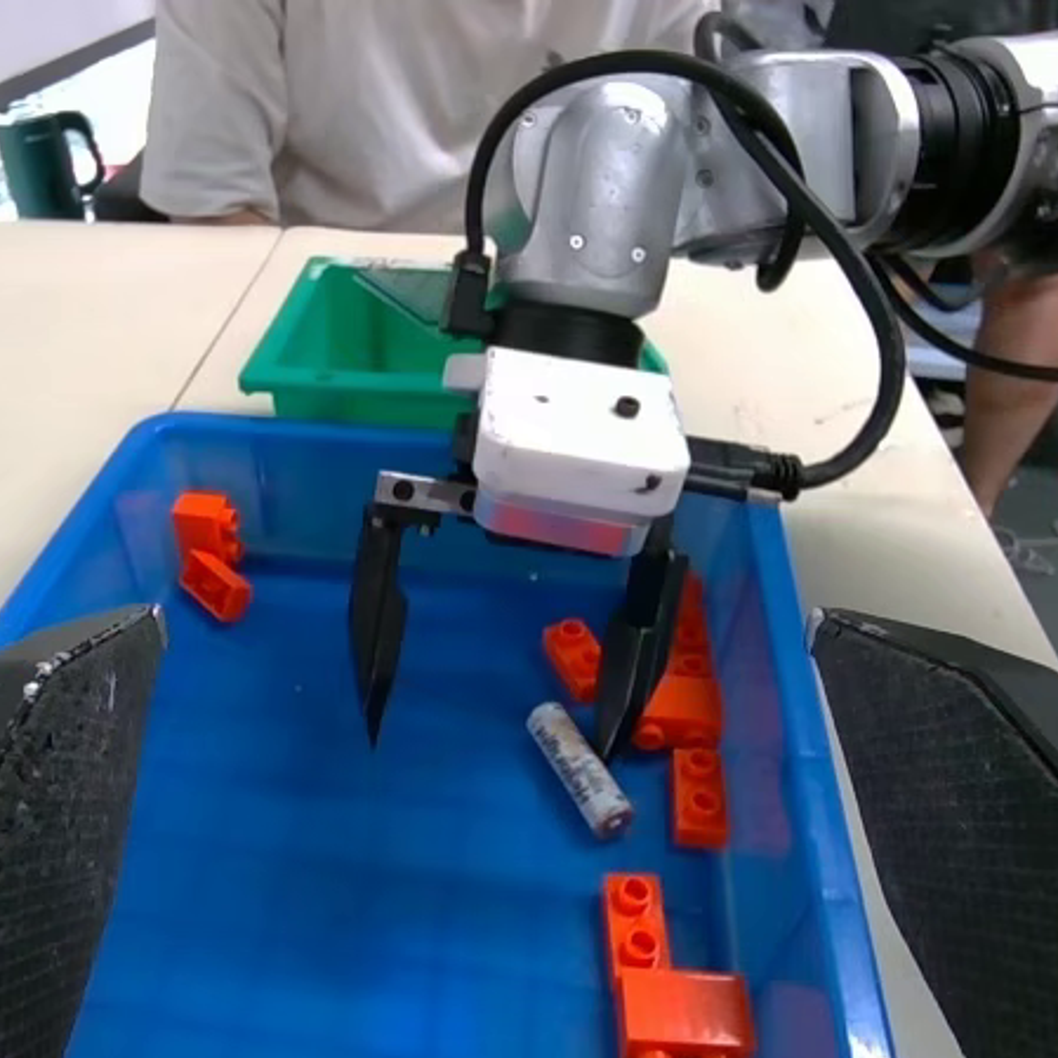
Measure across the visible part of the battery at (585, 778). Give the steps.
Physical span ≈ 4.7 cm
Edge pixels: (538, 707), (620, 830)
Apparent span = sqrt((620 - 538)^2 + (830 - 707)^2) = 148 px
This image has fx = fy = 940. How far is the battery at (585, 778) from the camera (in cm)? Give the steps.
Distance from the camera = focal length * physical span / apparent span = 940 * 4.7 / 148 = 29.9 cm
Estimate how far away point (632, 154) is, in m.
0.243
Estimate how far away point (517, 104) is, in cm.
25.5
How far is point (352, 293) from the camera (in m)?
0.459
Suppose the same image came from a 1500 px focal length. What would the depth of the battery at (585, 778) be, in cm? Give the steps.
Distance from the camera = focal length * physical span / apparent span = 1500 * 4.7 / 148 = 47.6 cm
